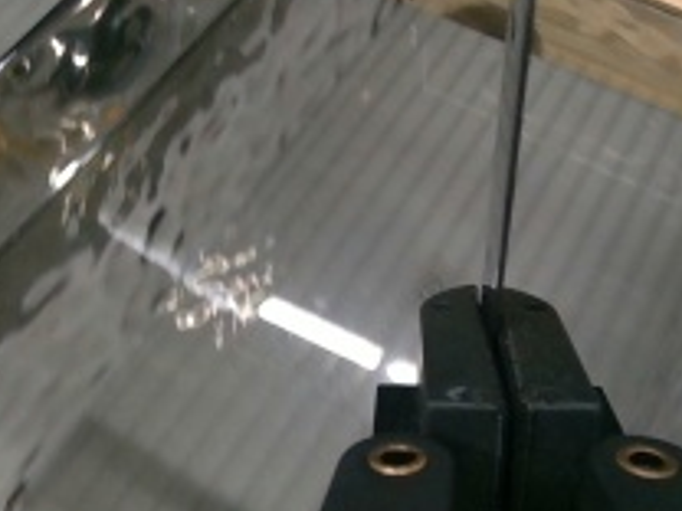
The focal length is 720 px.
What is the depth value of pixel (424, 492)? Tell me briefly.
The camera is 6.4 centimeters from pixel (424, 492).

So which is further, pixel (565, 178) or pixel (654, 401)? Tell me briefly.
pixel (565, 178)

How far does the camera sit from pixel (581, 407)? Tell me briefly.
Somewhere near 7.4 centimeters.

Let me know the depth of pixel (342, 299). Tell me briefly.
The camera is 23.6 centimeters from pixel (342, 299).

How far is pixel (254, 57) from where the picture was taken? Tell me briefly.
Somewhere near 24.5 centimeters.

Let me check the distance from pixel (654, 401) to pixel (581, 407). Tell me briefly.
They're about 15.7 centimeters apart.

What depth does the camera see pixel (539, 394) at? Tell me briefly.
Approximately 7.6 centimeters.

